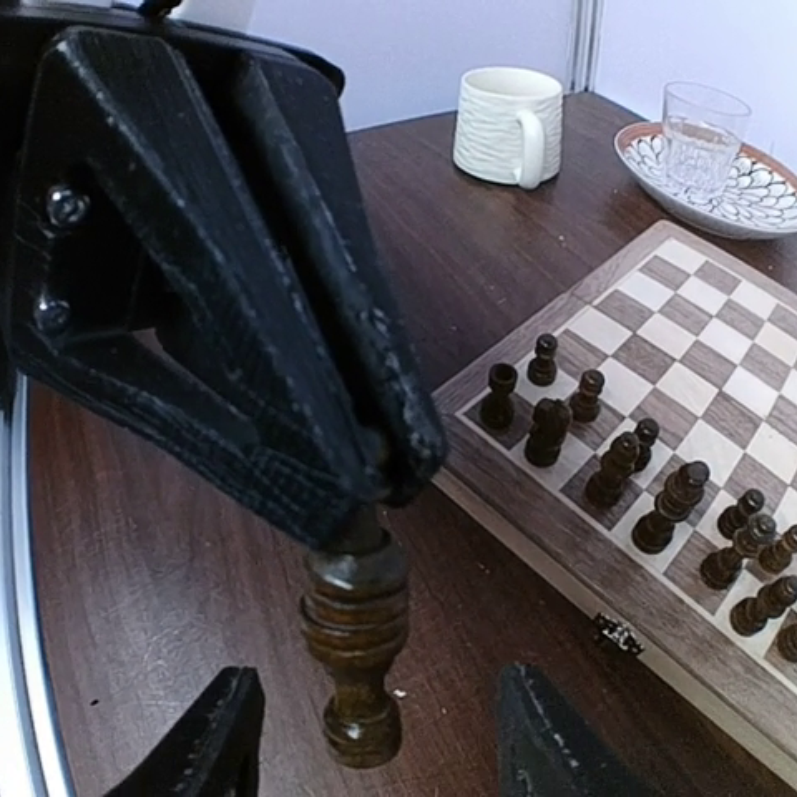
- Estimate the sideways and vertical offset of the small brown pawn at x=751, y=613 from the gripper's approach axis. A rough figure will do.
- You'd move 15 cm right and 7 cm down.
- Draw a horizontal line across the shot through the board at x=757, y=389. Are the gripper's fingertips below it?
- Yes.
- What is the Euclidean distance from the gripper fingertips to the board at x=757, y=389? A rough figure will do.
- That's about 29 cm.
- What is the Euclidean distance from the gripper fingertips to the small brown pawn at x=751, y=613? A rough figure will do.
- That's about 18 cm.
